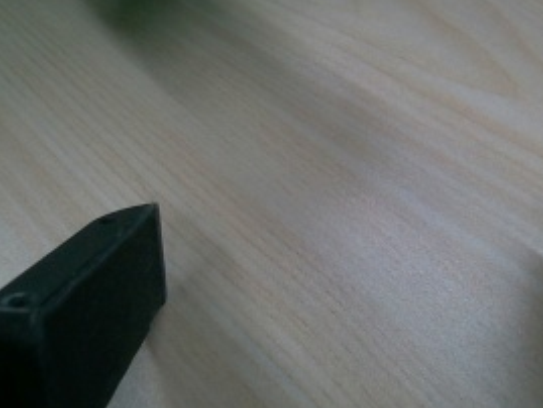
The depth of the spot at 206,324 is 3.9 inches.
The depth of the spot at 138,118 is 4.9 inches.
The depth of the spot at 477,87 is 4.6 inches.
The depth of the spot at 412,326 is 3.7 inches.
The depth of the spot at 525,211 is 4.0 inches.
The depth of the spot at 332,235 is 4.1 inches.
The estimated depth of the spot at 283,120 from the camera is 4.7 inches.
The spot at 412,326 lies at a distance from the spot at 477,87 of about 2.8 inches.
